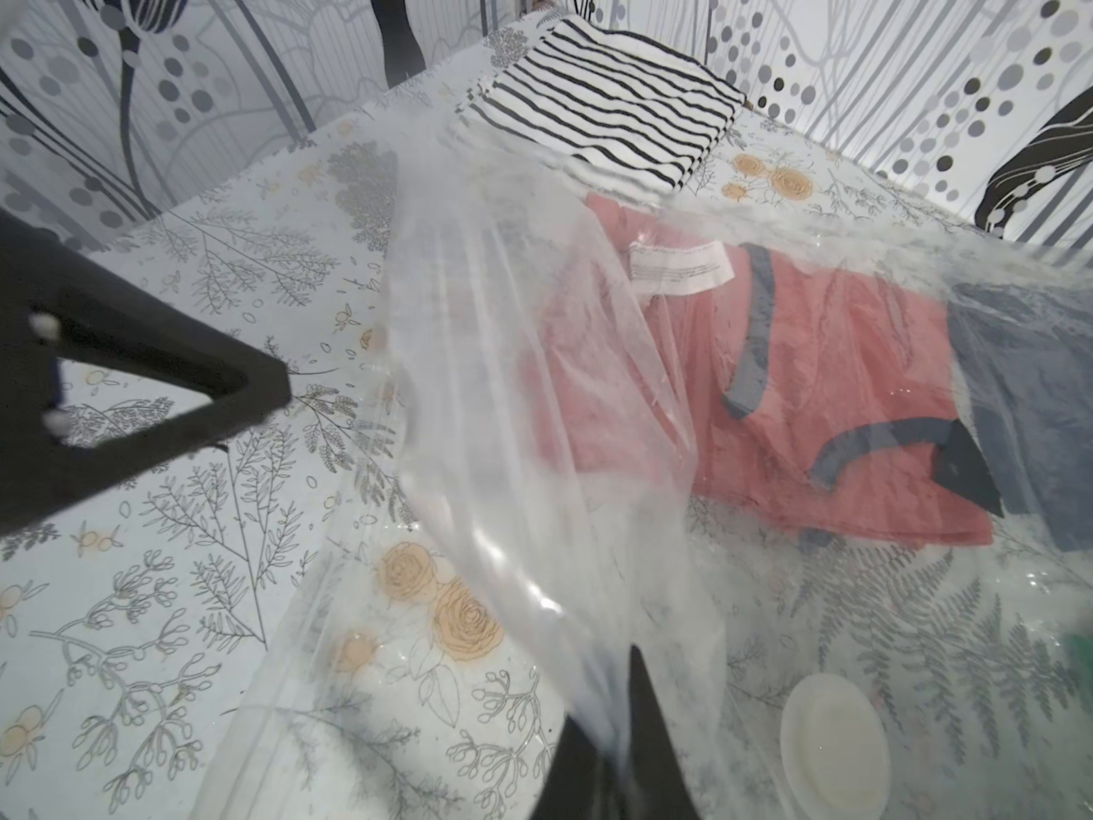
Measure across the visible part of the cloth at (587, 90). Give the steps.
Real size ≈ 20.1 cm
Endpoints: (516, 61), (715, 143)
Size in pixels = √((715 - 516)² + (143 - 61)²) = 215 px
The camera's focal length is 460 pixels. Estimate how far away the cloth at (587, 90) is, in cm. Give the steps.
Depth = focal length × real size / size in pixels = 460 × 20.1 / 215 = 43.0 cm
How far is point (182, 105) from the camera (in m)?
0.351
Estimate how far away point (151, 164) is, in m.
0.356
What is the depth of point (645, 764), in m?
0.064
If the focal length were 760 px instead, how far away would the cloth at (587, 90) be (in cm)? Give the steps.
Depth = focal length × real size / size in pixels = 760 × 20.1 / 215 = 71.1 cm
